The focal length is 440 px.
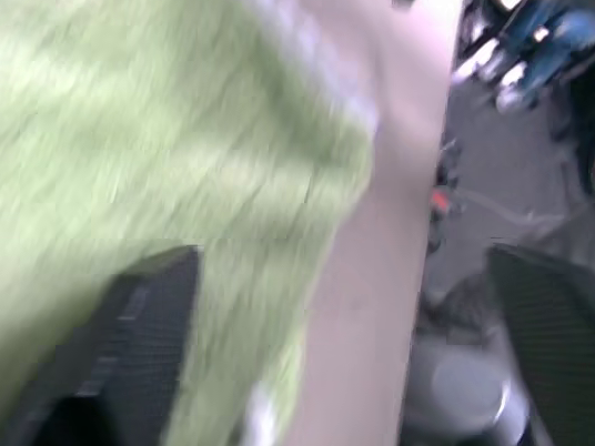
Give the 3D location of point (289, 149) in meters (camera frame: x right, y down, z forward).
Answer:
(-0.003, -0.024, 0.140)

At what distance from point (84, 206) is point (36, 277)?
19mm

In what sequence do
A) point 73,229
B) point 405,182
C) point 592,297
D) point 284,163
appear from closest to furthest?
point 592,297 → point 73,229 → point 284,163 → point 405,182

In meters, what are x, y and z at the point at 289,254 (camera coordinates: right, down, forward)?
(-0.002, 0.009, 0.129)

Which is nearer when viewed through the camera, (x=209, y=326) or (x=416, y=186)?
(x=209, y=326)

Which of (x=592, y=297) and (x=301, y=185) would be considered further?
(x=301, y=185)

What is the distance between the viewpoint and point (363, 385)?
154mm

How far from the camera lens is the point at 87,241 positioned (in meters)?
0.095

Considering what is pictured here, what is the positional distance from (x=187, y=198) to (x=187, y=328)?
0.127 feet

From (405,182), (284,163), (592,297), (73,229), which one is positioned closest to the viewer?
(592,297)

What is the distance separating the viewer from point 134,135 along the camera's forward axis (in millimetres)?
113

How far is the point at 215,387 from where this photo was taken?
0.098 m

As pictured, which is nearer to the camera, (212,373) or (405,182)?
(212,373)

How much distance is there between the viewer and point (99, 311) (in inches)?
2.67

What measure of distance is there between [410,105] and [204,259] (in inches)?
7.81

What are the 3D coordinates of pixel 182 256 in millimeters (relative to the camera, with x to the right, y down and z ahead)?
(-23, 7, 87)

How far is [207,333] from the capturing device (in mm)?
102

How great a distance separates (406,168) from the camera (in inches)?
9.10

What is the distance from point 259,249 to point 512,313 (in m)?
0.064

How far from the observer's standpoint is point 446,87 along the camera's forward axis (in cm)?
30.6

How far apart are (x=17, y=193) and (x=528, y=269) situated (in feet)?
0.347

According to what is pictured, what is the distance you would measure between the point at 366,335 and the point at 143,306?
11.0 centimetres

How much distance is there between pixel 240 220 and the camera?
12.0 centimetres
